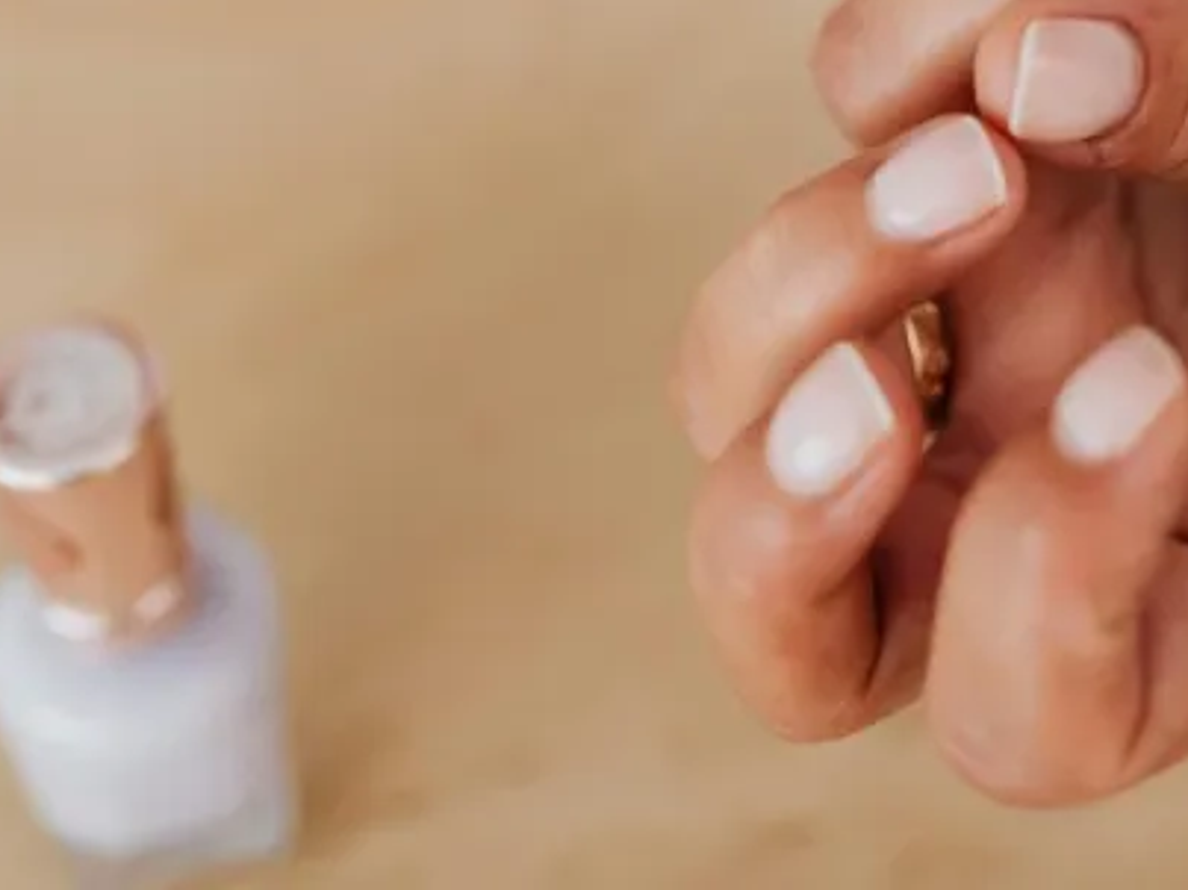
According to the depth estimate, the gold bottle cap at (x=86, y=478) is 35.1 centimetres from the camera.
